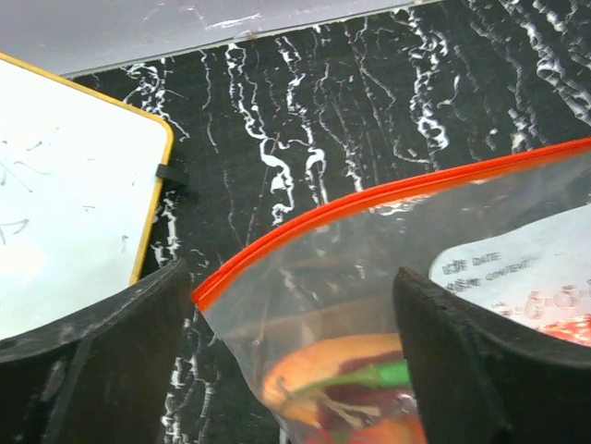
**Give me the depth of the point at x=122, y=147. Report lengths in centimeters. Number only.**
37.2

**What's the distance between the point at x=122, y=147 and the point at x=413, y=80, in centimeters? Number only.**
31.6

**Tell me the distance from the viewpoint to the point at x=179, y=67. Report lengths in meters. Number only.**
0.469

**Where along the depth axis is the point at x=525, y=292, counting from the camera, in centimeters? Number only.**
20.1

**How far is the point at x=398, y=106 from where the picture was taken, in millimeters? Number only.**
435

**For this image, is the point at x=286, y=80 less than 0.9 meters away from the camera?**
yes

